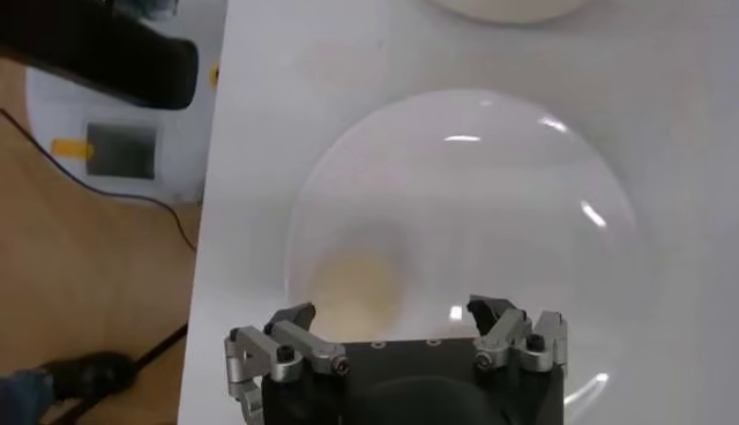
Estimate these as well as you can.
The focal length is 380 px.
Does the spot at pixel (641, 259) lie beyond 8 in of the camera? Yes.
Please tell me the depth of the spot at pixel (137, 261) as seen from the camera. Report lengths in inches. 41.3 in.
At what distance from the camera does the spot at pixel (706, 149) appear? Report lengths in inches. Approximately 14.7 in.
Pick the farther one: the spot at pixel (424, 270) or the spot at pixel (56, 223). I think the spot at pixel (56, 223).
